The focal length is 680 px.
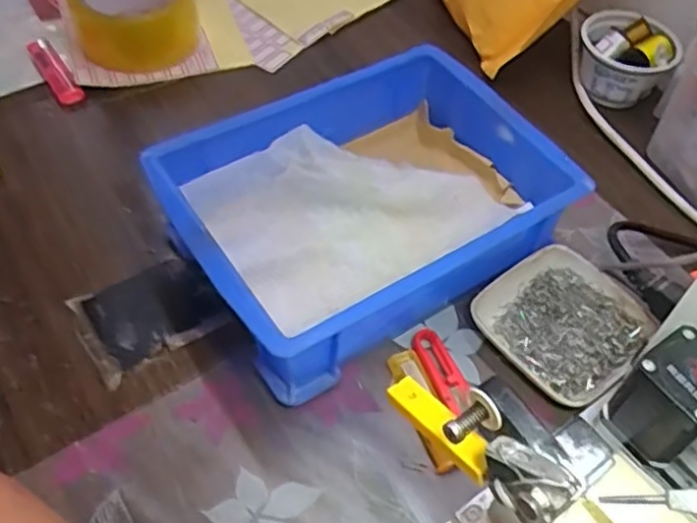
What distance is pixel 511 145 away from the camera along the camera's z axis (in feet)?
1.60

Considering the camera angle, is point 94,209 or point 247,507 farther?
point 94,209

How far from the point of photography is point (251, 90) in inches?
25.71

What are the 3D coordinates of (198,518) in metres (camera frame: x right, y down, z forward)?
(-0.082, 0.141, 0.379)

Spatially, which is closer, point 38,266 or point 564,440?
point 564,440

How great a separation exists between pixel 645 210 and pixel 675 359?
0.773 feet

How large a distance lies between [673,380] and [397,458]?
0.16 m

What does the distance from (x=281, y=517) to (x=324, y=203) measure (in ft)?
0.71

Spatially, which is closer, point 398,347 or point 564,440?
point 564,440

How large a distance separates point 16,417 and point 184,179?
0.592 ft

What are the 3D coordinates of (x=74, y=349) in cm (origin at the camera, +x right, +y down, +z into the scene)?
(-17.4, 5.6, 44.3)

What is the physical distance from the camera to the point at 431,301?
437 mm

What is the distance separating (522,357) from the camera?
0.43 meters

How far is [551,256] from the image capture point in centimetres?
46.8

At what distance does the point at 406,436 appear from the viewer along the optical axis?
1.327 feet

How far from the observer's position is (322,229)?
0.48 metres

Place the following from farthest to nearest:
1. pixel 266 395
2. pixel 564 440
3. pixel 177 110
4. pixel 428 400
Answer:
pixel 177 110, pixel 266 395, pixel 428 400, pixel 564 440

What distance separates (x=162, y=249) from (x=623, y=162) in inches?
14.54

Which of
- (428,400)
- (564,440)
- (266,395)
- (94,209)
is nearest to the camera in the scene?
(564,440)

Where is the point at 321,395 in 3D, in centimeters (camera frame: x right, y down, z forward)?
(-1.6, 8.3, 42.4)

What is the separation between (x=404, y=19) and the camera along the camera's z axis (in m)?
0.69

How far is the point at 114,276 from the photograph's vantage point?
47.9 centimetres

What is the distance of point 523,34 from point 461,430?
421 millimetres
